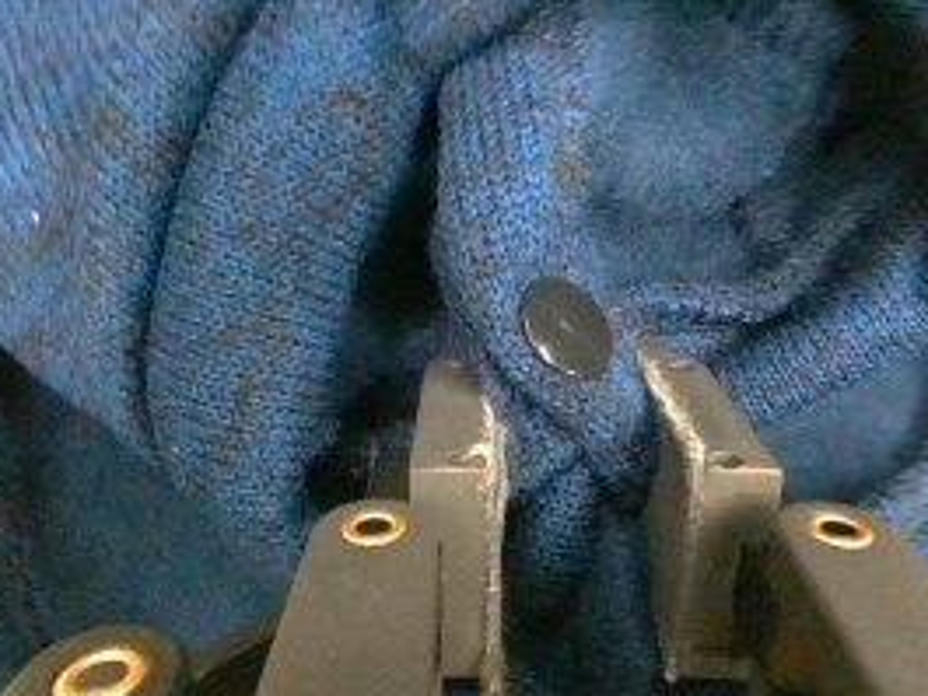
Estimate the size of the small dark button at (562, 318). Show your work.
Physical size: about 1.3 cm
Edge pixels: (548, 276), (583, 379)
Size in the image = sqrt((583 - 548)^2 + (379 - 276)^2) = 109 px
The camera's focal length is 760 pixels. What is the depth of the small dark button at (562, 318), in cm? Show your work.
Distance from the camera = focal length * physical size / size in the image = 760 * 1.3 / 109 = 9.1 cm
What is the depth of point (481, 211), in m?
0.087
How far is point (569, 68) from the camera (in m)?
0.091
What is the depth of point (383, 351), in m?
0.100
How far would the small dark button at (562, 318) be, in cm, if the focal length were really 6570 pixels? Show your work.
Distance from the camera = focal length * physical size / size in the image = 6570 * 1.3 / 109 = 78.4 cm
